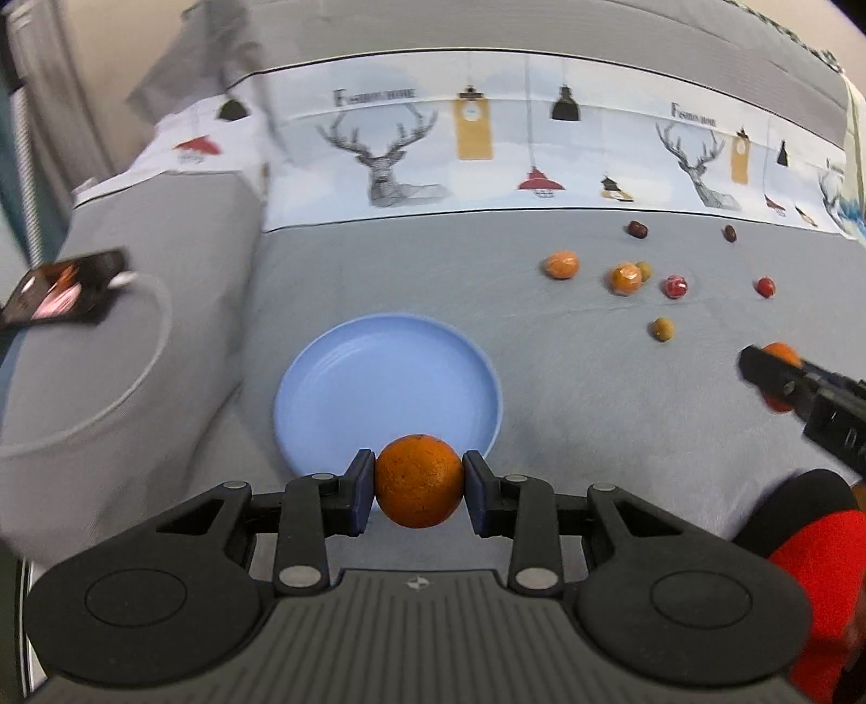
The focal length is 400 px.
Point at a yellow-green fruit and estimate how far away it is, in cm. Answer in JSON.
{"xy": [663, 328], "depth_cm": 40.3}
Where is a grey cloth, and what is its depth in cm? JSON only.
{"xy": [188, 230], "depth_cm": 33.9}
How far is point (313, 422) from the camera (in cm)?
35.2
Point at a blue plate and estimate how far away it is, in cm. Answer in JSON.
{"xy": [377, 379], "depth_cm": 38.2}
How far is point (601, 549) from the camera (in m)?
0.074
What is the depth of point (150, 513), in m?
0.213
